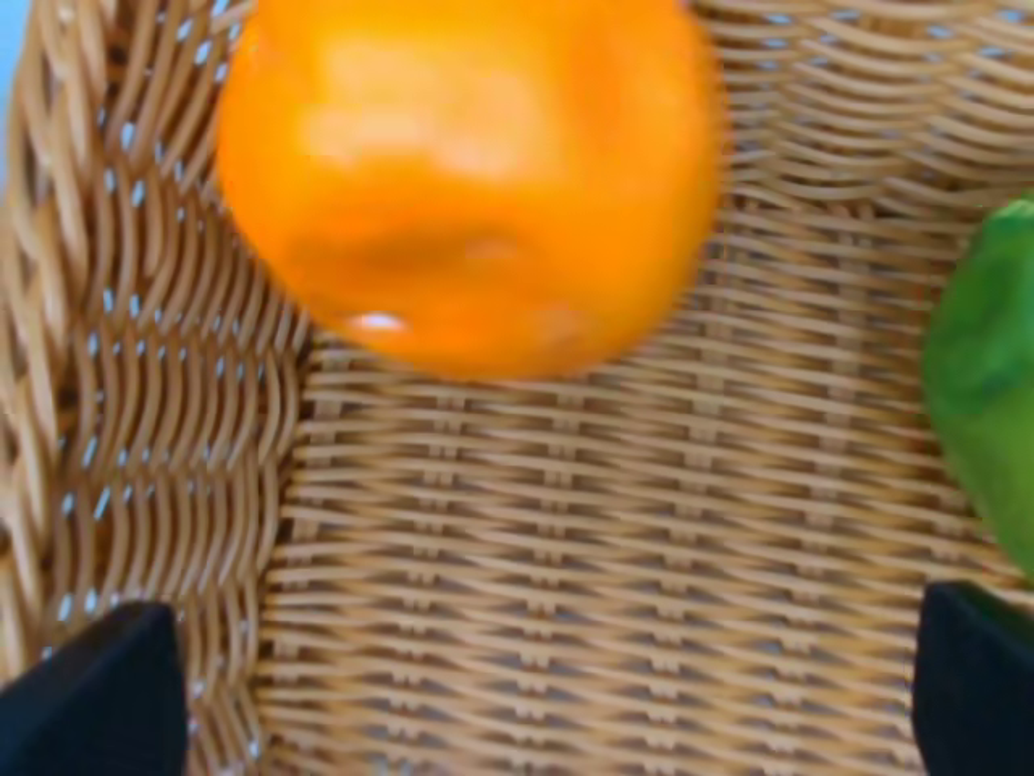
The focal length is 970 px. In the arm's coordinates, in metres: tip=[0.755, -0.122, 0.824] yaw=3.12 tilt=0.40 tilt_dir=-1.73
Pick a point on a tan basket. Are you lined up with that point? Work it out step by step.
Tan basket: pixel (432, 629)
Where the gripper would land: (509, 538)
Error right in the image ≈ -0.017 m
Error up in the image ≈ -0.020 m
Image right, in the arm's axes = (cos(yaw), sin(yaw)) = (cos(3.12), sin(3.12)) = (-1.000, 0.022)
Image up, in the arm's axes = (-sin(yaw), cos(yaw)) = (-0.022, -1.000)
Move = error right × image right + error up × image up = -0.017 × (-1.000, 0.022) + (-0.020) × (-0.022, -1.000) = (0.017, 0.020) m
Goal = tip + move = (0.755, -0.122) + (0.017, 0.020) = (0.772, -0.102) m
Distance to move = √(0.017² + 0.020²) = 0.026 m
Lined up (within 0.02 m)? 0.026 ≥ 0.02, so no
